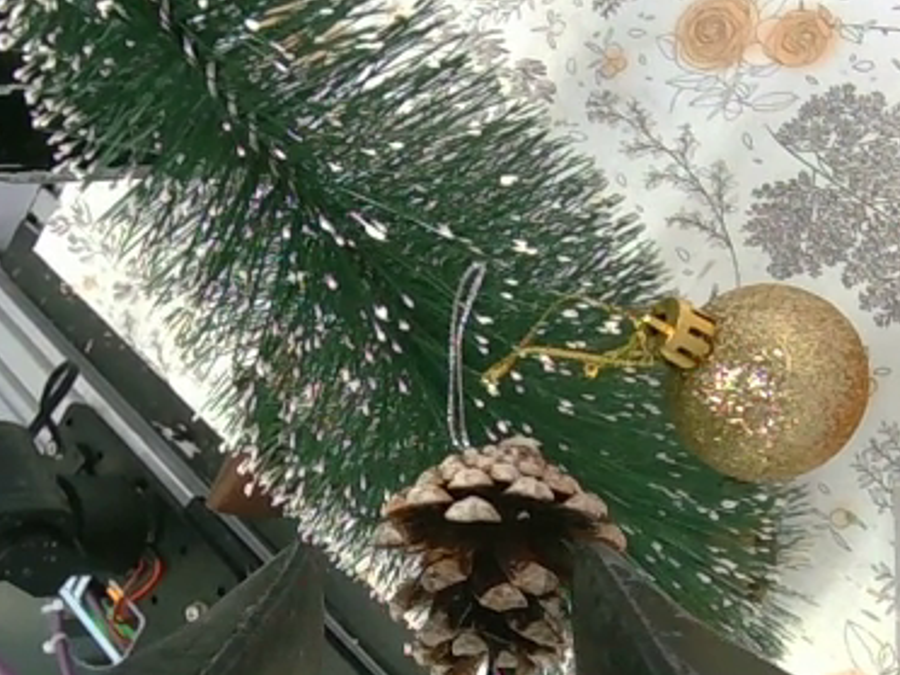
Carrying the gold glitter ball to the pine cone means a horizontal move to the left in the frame.
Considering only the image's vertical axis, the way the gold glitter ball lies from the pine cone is up.
